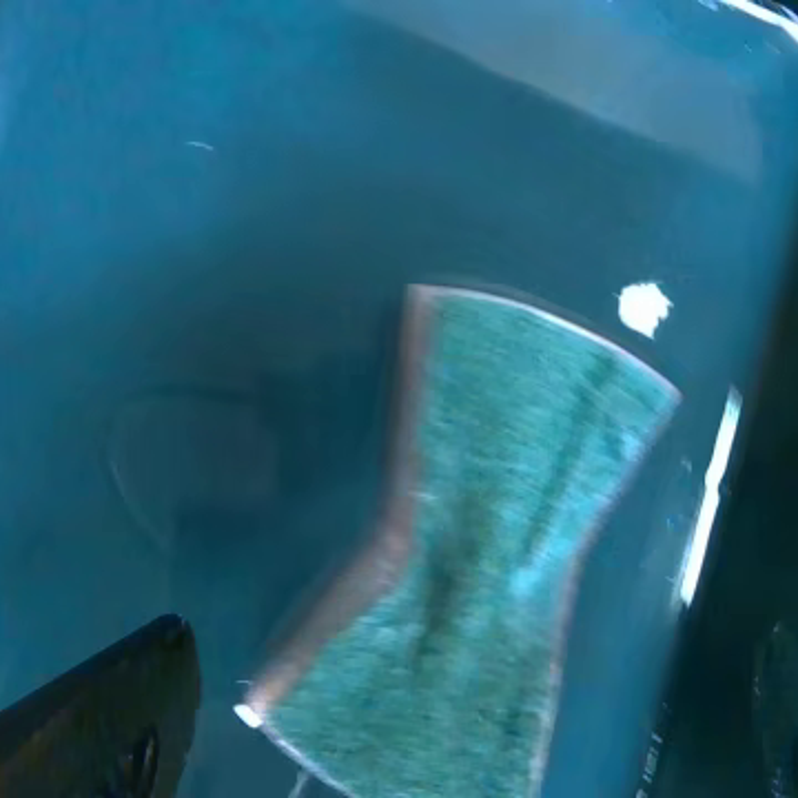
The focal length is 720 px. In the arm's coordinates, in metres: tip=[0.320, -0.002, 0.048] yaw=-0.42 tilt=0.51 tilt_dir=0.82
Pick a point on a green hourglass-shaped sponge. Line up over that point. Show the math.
Green hourglass-shaped sponge: pixel (479, 533)
Spot straight below the gripper: (438, 587)
Error right in the image ≈ 0.009 m
Error up in the image ≈ 0.010 m
Image right, in the arm's axes = (cos(yaw), sin(yaw)) = (cos(-0.42), sin(-0.42)) = (0.913, -0.408)
Image up, in the arm's axes = (-sin(yaw), cos(yaw)) = (0.408, 0.913)
Move = error right * image right + error up * image up = 0.009 * (0.913, -0.408) + 0.010 * (0.408, 0.913) = (0.012, 0.005) m
New position = tip + move = (0.320, -0.002) + (0.012, 0.005) = (0.332, 0.003) m
Length of the move = sqrt(0.012^2 + 0.005^2) = 0.013 m
Already lined up (within 0.02 m)? 0.013 < 0.02, so yes
